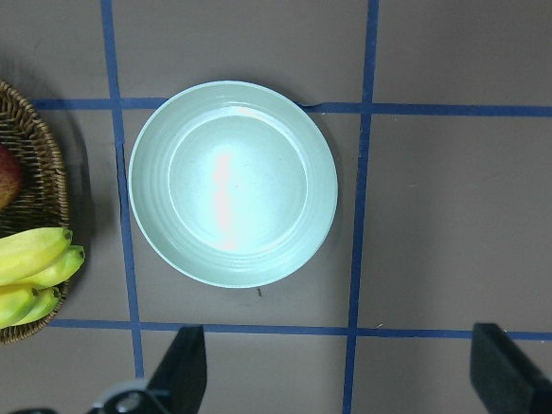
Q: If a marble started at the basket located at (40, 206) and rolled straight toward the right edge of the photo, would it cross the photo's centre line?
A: yes
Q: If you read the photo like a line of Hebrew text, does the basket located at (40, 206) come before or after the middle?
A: after
